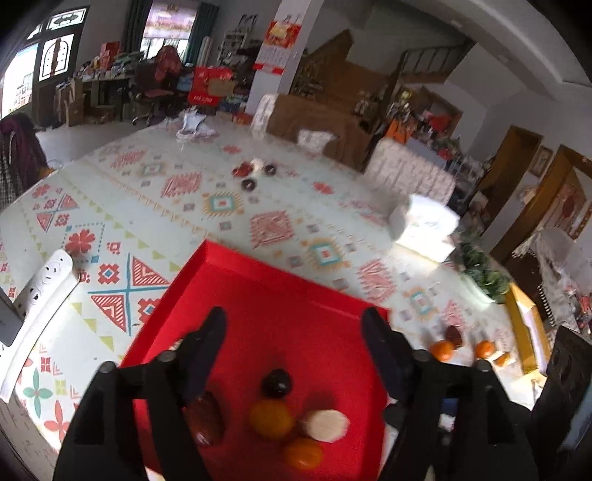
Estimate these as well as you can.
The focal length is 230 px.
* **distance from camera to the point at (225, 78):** 189 cm
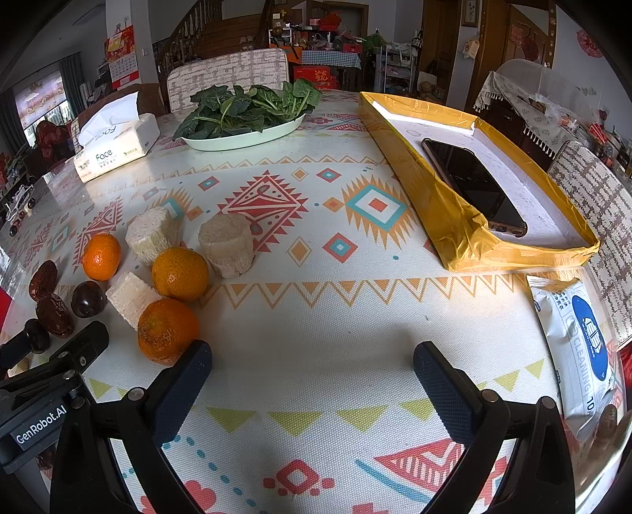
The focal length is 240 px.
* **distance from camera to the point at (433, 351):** 9 cm
